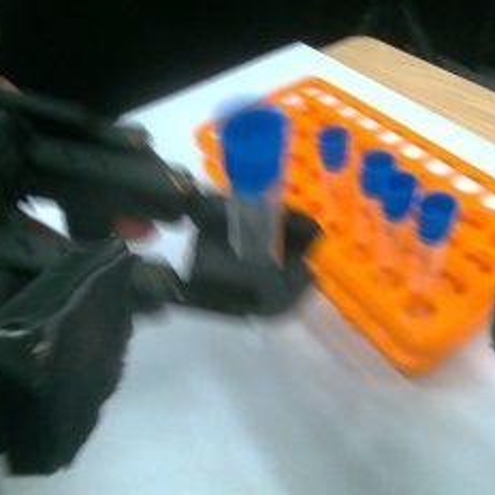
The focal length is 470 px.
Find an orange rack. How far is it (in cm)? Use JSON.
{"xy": [414, 340], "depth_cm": 22.2}
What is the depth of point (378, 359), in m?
0.27
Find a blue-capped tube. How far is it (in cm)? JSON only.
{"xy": [248, 214], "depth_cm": 13.1}
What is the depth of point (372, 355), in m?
0.27
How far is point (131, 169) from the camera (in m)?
0.15
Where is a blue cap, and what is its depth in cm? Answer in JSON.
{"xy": [438, 212], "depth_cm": 18.3}
